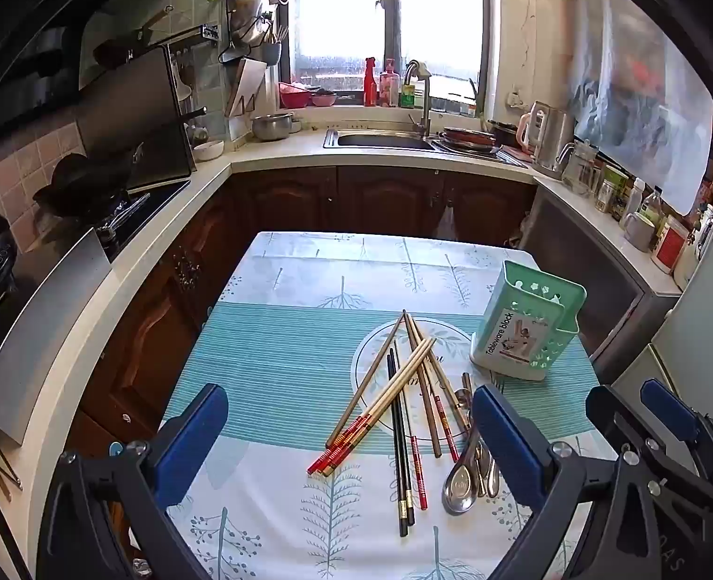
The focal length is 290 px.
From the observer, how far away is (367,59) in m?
1.071

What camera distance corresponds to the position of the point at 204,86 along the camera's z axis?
2.730ft

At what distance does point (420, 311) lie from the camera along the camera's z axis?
1.554 ft

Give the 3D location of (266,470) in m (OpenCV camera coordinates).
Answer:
(-0.101, 0.203, 0.269)

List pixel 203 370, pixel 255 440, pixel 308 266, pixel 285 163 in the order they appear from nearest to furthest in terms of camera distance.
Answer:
1. pixel 255 440
2. pixel 203 370
3. pixel 308 266
4. pixel 285 163

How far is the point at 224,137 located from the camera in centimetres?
92.4

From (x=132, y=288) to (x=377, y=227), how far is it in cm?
82.2

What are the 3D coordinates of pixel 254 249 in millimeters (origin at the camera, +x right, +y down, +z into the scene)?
(-222, -90, 603)

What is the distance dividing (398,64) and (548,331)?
4.926 feet

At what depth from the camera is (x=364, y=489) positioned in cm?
25.9

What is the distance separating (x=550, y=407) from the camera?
0.329 metres

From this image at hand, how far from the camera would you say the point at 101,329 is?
0.300 m

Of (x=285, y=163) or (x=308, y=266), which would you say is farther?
(x=285, y=163)

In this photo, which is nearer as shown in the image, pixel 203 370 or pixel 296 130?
pixel 203 370

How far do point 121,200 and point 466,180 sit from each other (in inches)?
42.87

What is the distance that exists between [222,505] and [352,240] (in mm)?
554

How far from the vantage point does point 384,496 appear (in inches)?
9.94
